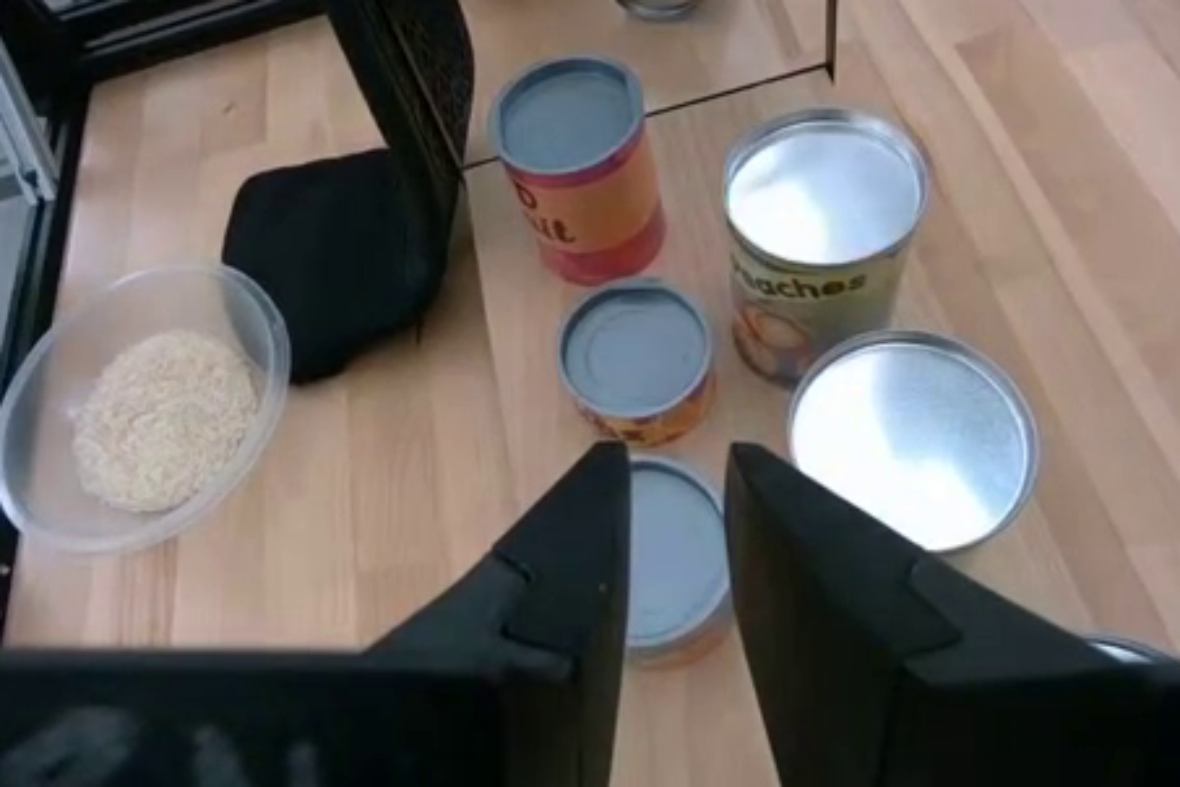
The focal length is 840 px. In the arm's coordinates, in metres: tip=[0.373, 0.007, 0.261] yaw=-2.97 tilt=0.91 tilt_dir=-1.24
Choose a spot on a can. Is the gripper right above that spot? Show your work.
Can: pixel (827, 170)
Going straight down, the gripper lands at: (757, 726)
Offset right in the picture ≈ 0.044 m
Offset up in the picture ≈ 0.162 m
Picture right, in the arm's axes = (cos(yaw), sin(yaw)) = (cos(-2.97), sin(-2.97)) = (-0.985, -0.171)
Picture up, in the arm's axes = (-sin(yaw), cos(yaw)) = (0.171, -0.985)
Move = offset right × picture right + offset up × picture up = 0.044 × (-0.985, -0.171) + 0.162 × (0.171, -0.985) = (-0.016, -0.167) m
Target = tip + move = (0.373, 0.007) + (-0.016, -0.167) = (0.357, -0.160) m
Length of the move = √((-0.016)² + (-0.167)²) = 0.168 m
Lined up (within 0.02 m)? 0.168 ≥ 0.02, so no
